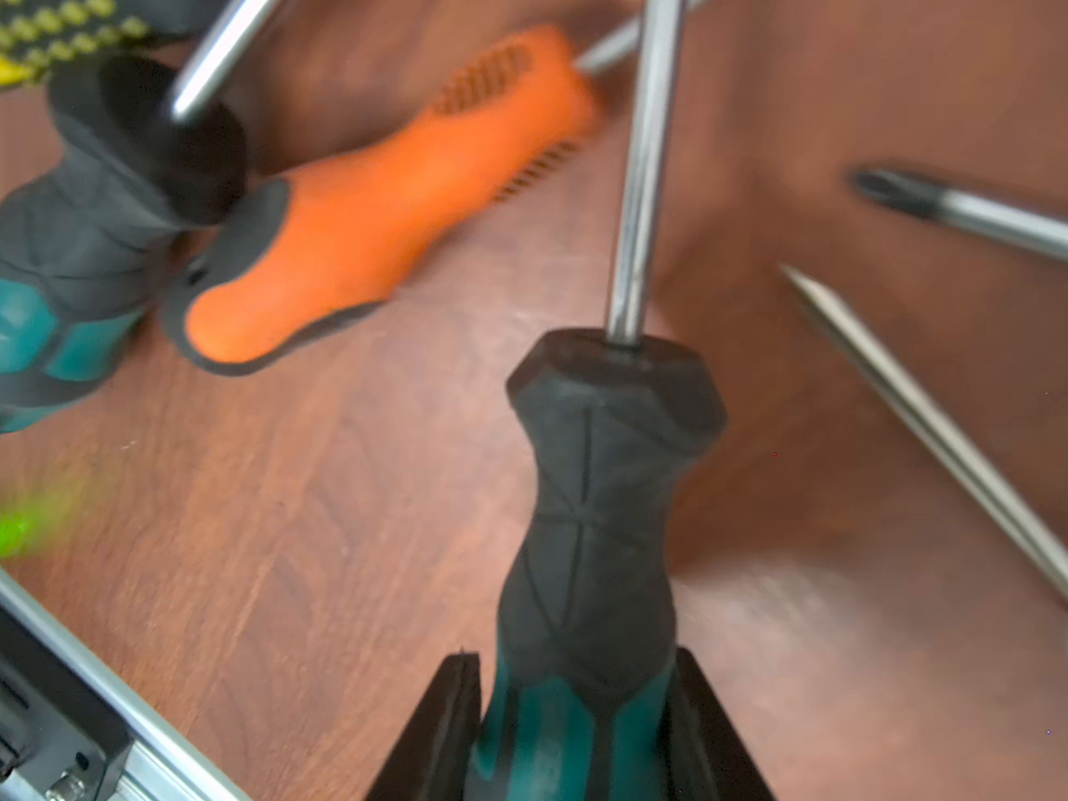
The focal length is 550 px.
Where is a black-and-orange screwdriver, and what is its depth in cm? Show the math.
Position in the image: (321, 242)
Edge pixels: (171, 336), (590, 84)
Size in the image = sqrt((590 - 171)^2 + (336 - 84)^2) = 489 px
Physical size: about 8.1 cm
Depth = focal length * physical size / size in the image = 550 * 8.1 / 489 = 9.1 cm
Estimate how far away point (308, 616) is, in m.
0.15
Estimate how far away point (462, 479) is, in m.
0.12
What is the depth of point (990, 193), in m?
0.07
